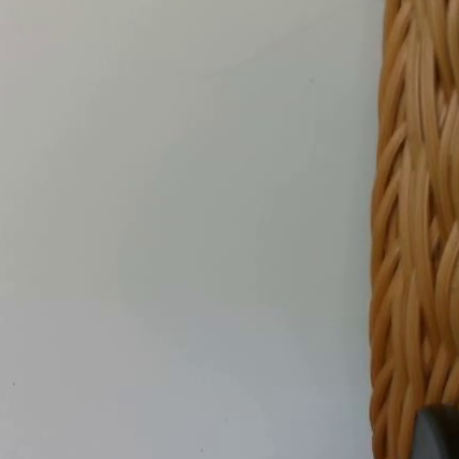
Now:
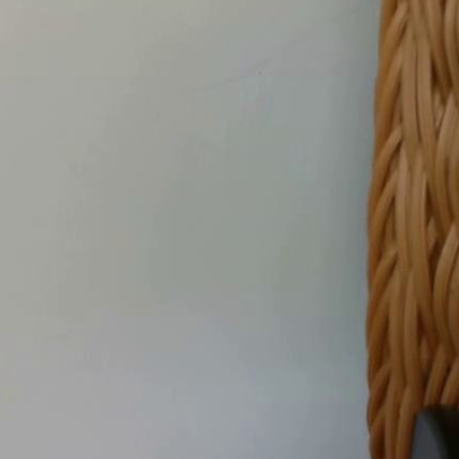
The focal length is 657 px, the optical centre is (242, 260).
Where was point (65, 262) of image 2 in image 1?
[298, 199]
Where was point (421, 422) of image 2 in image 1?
on the gripper
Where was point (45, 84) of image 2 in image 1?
[305, 38]
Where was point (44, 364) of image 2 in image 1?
[270, 287]
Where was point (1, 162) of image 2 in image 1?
[261, 103]
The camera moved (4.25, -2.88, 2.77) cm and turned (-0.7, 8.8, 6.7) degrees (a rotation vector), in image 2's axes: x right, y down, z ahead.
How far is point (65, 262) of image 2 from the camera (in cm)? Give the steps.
In image 1: (298, 199)
Lens distortion: small
With the camera's turn undone = (298, 199) rotated by (0.7, -8.8, -6.7) degrees = (189, 191)
Shift in x = 189 - 65 = 124 px
Pixels from centre = 189 - 242 = -53 px
Depth = (focal length * move right - pixels from centre * move ahead) / shift = (657 * 4.25 - (-53) * 2.77) / 124 = (2792.25 - (-146.81)) / 124 = 2939.06 / 124 = 23.7 cm
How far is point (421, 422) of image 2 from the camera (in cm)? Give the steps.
In image 1: it moves with the camera, so can't triangulate
Depth ≈ 11.3 cm
